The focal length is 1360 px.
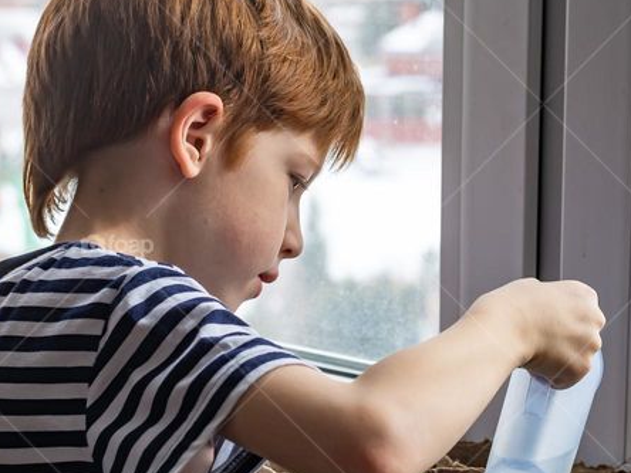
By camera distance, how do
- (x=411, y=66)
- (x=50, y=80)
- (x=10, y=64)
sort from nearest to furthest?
(x=50, y=80), (x=411, y=66), (x=10, y=64)

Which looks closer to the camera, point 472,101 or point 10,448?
point 10,448

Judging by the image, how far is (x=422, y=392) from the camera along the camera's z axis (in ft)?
2.38

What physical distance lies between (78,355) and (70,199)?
0.21 m

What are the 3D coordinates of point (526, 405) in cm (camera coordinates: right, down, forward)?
(15, 12, 99)

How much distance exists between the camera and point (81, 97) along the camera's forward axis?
90 centimetres

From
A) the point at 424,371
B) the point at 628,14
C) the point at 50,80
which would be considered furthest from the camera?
the point at 628,14

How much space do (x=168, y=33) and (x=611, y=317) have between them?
0.53m

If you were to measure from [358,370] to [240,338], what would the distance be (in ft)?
2.46

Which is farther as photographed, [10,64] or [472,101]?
[10,64]

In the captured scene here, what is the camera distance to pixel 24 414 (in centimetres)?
82

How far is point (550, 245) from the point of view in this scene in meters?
1.24

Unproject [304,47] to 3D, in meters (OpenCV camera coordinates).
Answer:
(-0.01, -0.13, 0.92)

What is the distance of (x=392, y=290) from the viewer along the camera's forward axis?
4.68 feet

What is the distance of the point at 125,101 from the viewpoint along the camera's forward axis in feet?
2.90

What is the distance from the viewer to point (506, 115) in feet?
4.03

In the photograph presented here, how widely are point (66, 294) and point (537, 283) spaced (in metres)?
0.29

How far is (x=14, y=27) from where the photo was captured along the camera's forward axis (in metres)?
1.77

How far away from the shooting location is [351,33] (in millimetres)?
1420

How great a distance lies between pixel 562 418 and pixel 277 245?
26 cm

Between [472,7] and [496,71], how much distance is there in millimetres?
64

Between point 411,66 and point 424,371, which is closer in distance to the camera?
point 424,371

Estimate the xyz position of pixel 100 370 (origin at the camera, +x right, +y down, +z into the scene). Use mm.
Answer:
(-120, 75, 763)
